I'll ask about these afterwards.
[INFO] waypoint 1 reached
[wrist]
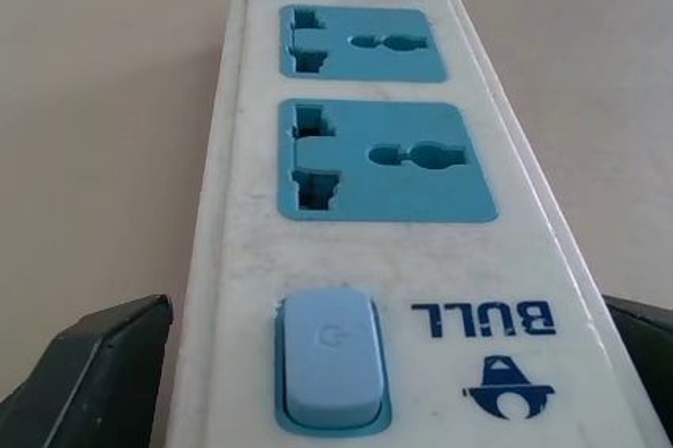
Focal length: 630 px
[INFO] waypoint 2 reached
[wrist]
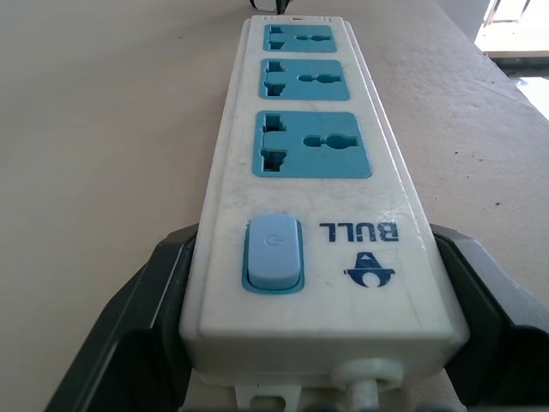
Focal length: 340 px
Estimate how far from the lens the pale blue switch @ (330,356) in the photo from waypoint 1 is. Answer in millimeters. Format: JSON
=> {"answer_mm": 70}
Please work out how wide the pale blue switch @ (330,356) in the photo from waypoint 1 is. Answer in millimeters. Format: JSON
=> {"answer_mm": 12}
